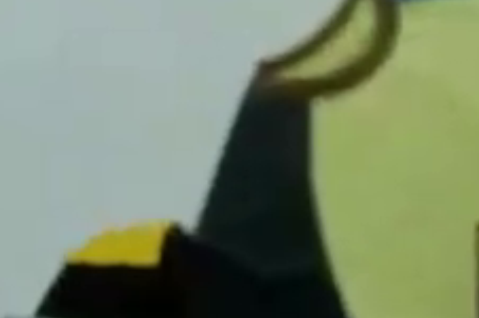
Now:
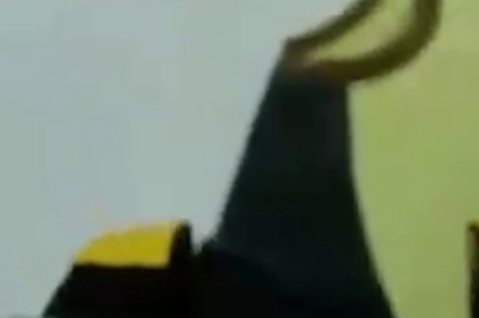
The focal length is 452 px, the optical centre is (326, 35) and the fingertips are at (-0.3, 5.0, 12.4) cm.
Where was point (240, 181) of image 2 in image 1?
[217, 187]
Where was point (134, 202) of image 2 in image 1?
[124, 206]
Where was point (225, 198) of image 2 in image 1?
[203, 201]
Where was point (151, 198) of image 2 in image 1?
[139, 202]
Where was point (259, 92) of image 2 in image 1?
[234, 109]
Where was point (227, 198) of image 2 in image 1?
[205, 201]
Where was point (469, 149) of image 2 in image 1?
[417, 158]
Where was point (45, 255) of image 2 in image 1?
[37, 260]
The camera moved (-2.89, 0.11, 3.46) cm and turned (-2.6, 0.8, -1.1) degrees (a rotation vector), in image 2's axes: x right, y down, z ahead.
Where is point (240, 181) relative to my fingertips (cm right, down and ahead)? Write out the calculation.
Same point in image 1: (217, 187)
Lens distortion: too large to triangulate
Depth ≈ 24.5 cm
Right of the camera ≈ -4.9 cm
Down from the camera ≈ 8.3 cm
From the fingertips = (right, down, depth) - fingertips = (-4.9, 8.3, 24.5) - (-0.3, 5.0, 12.4) = (-4.6, 3.3, 12.1) cm
Between the fingers? no
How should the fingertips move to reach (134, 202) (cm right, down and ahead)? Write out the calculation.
Same point in image 1: (124, 206)
Lens distortion: too large to triangulate
Depth ≈ 24.5 cm
Right of the camera ≈ -11.7 cm
Down from the camera ≈ 10.2 cm
From the fingertips = (right, down, depth) - fingertips = (-11.7, 10.2, 24.5) - (-0.3, 5.0, 12.4) = (-11.4, 5.2, 12.1) cm
Between the fingers? no
